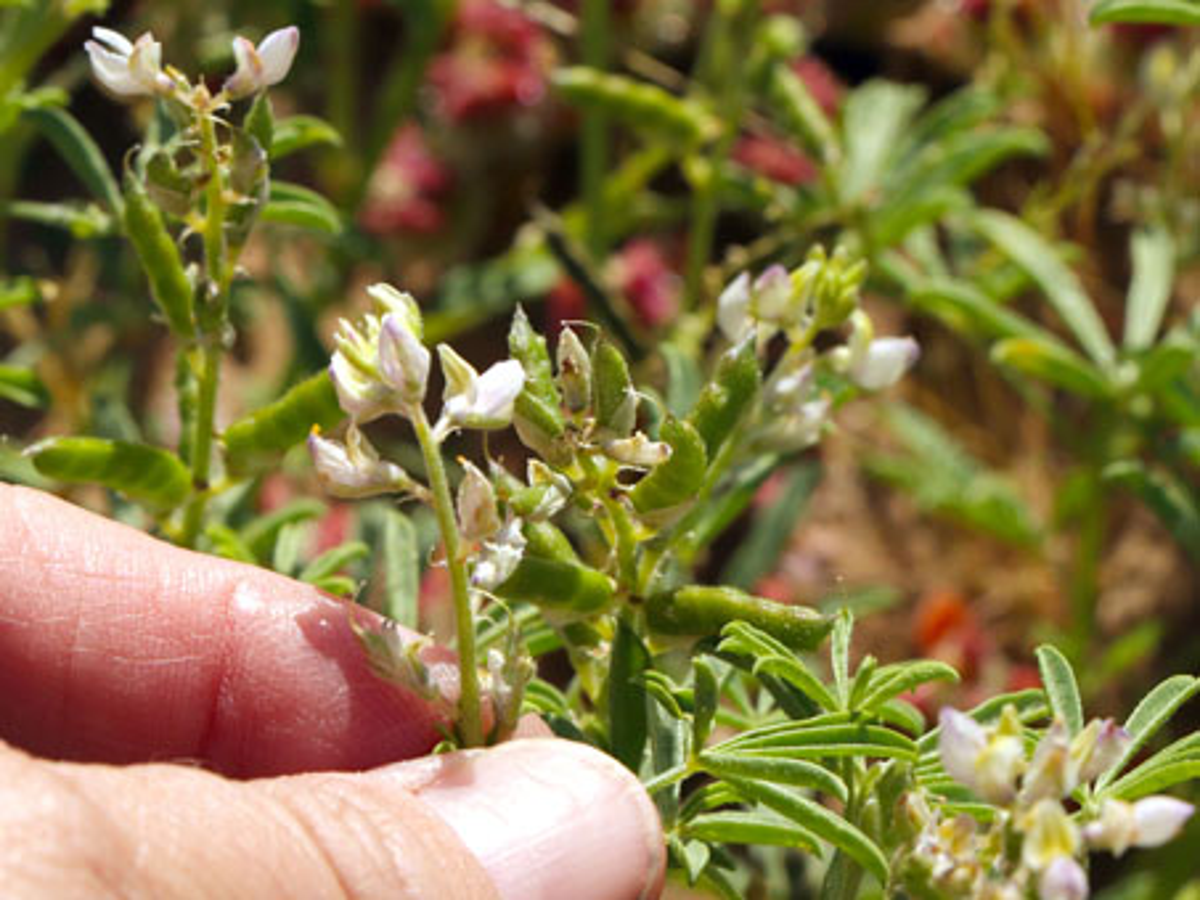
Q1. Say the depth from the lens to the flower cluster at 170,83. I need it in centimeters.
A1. approx. 18.3 centimeters

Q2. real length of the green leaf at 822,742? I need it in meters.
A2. approx. 0.014 meters

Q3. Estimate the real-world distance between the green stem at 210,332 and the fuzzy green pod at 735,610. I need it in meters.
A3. approx. 0.046 meters

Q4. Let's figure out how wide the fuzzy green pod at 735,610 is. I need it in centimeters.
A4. approx. 0.3 centimeters

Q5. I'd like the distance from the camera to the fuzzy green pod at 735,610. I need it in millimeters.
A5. approx. 182 millimeters

